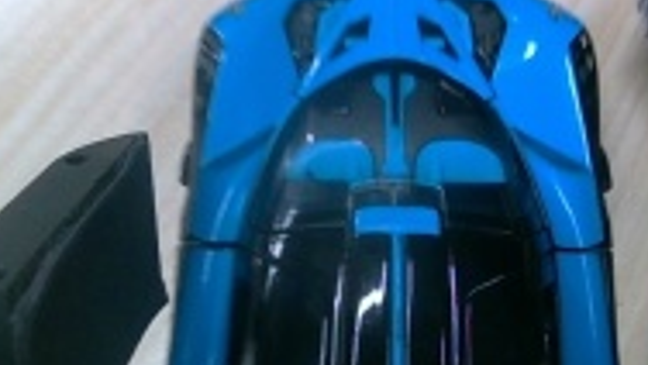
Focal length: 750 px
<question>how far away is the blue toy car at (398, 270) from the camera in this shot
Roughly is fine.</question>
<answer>0.10 m</answer>
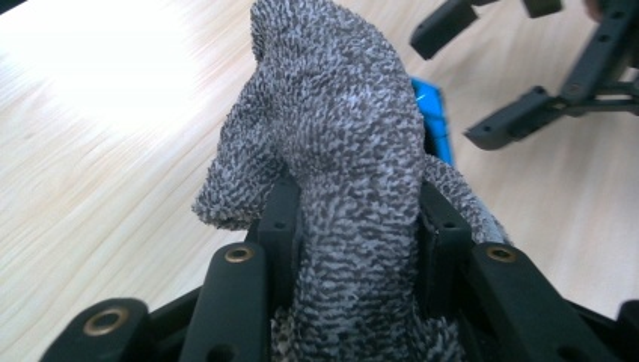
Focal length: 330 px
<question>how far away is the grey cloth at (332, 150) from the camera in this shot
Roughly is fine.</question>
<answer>0.07 m</answer>
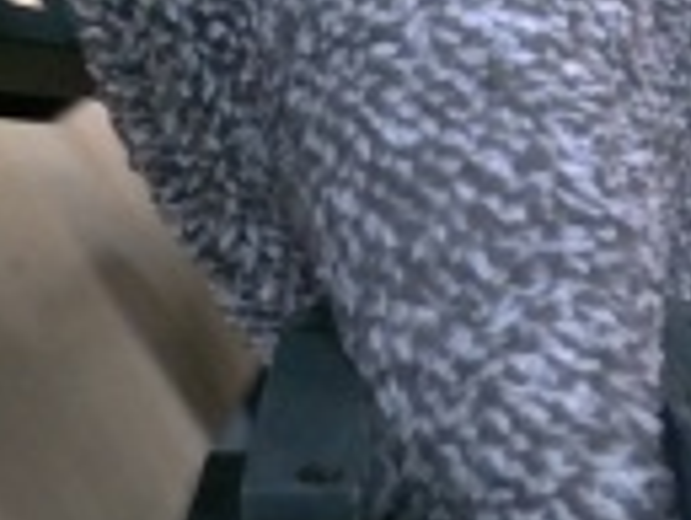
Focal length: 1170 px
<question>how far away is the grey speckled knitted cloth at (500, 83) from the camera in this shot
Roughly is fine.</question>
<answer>0.08 m</answer>
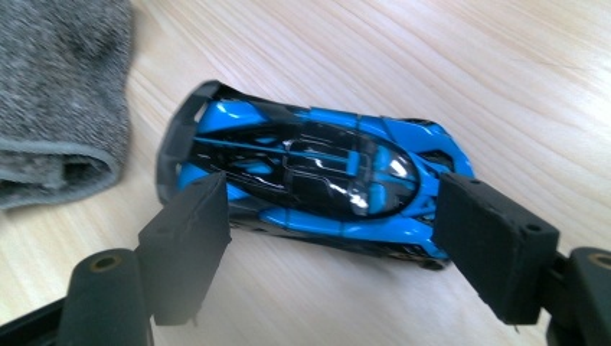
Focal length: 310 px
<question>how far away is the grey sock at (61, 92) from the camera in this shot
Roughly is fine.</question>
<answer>0.17 m</answer>
